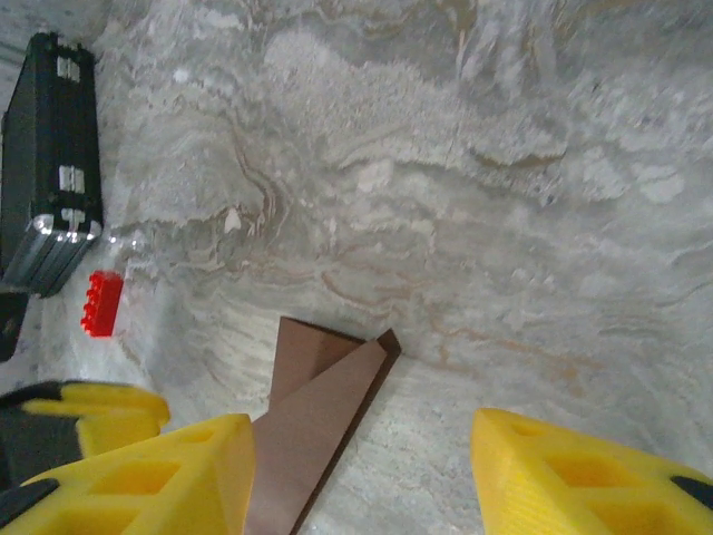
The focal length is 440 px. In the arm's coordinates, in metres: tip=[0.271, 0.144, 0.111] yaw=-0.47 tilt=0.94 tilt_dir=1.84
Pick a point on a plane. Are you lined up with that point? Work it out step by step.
Plane: pixel (318, 408)
Where the gripper would land if lowered straight down: (535, 395)
Offset right in the picture: about -0.110 m
Offset up in the picture: about -0.011 m
Picture right, in the arm's axes = (cos(yaw), sin(yaw)) = (cos(-0.47), sin(-0.47)) = (0.892, -0.453)
Picture up, in the arm's axes = (-sin(yaw), cos(yaw)) = (0.453, 0.892)
Move = offset right * picture right + offset up * picture up = -0.110 * (0.892, -0.453) + (-0.011) * (0.453, 0.892) = (-0.103, 0.040) m
Goal = tip + move = (0.271, 0.144) + (-0.103, 0.040) = (0.168, 0.184) m
Distance to move = sqrt((-0.103)^2 + 0.040^2) = 0.110 m
Lined up (within 0.02 m)? 0.110 >= 0.02, so no
